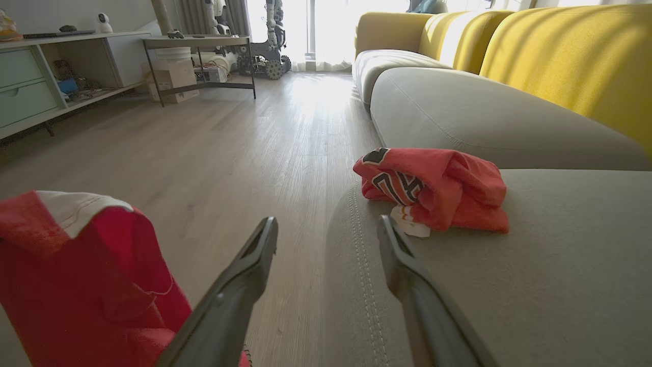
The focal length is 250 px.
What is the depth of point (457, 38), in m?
1.661
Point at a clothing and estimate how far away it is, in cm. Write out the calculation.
Pixel: (440, 181)
Endpoints: (430, 227), (432, 148)
Size in pixels = √((432 − 430)² + (227 − 148)²) = 79 px
Physical size ≈ 8.0 cm
Depth = focal length × physical size / size in pixels = 250 × 8.0 / 79 = 25.3 cm
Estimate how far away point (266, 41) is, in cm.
295.5
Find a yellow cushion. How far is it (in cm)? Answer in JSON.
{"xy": [569, 54], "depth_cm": 84.9}
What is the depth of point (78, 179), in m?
1.093
